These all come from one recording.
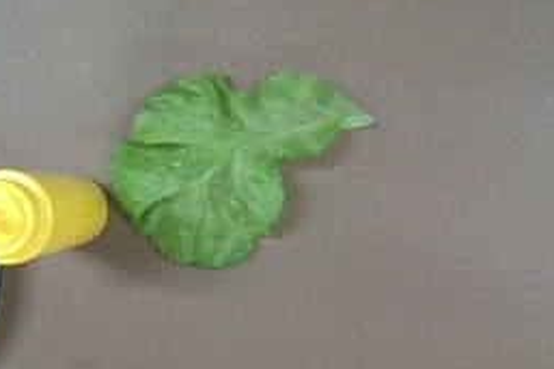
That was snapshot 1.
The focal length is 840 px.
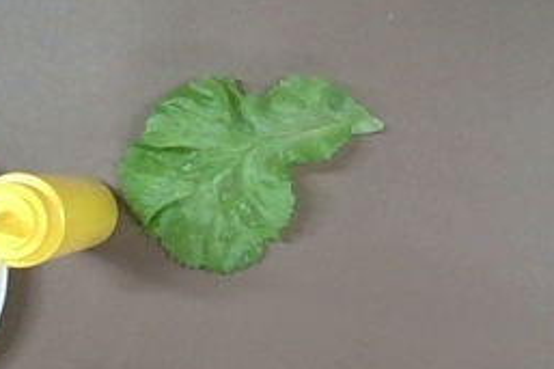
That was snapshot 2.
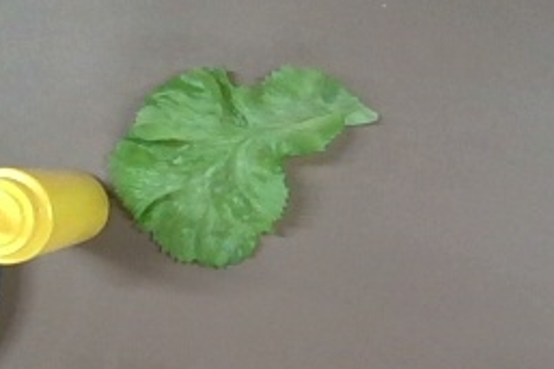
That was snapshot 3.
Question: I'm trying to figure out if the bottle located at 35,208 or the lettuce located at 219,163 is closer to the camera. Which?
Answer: the bottle

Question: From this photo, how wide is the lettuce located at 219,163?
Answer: 14.4 centimeters

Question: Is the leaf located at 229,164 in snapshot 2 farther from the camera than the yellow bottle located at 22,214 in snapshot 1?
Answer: yes

